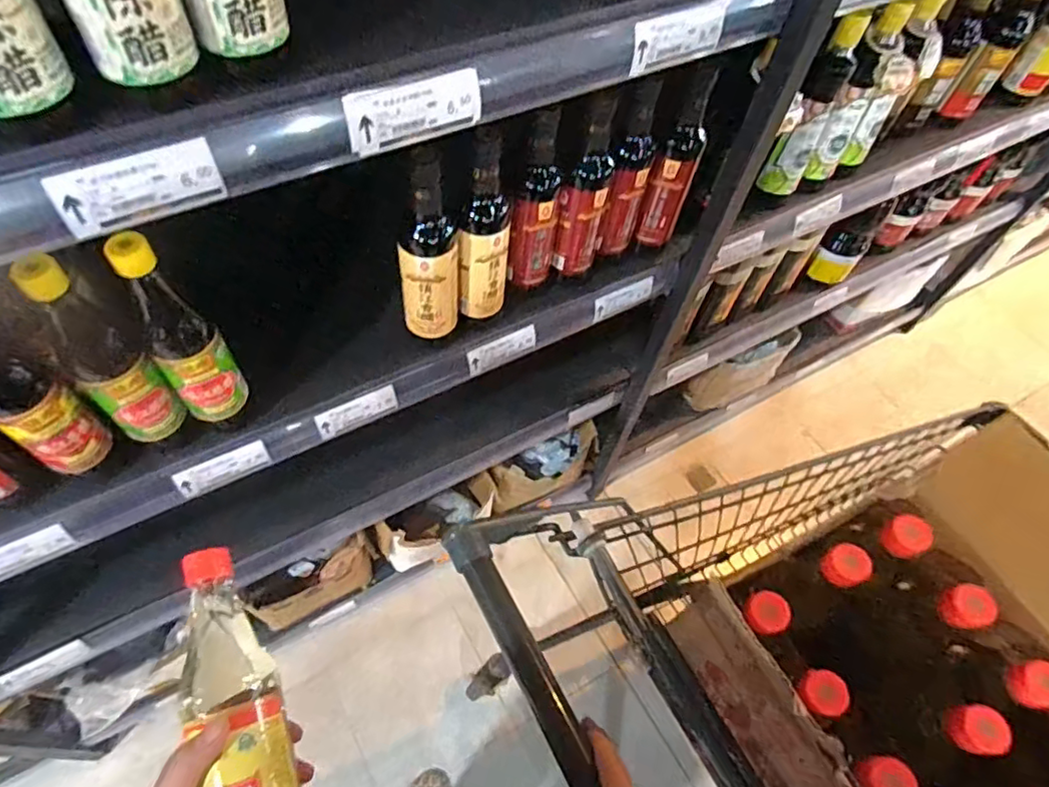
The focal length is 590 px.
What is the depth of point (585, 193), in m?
0.661
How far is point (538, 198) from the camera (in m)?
0.642
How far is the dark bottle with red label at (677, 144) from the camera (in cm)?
72.1
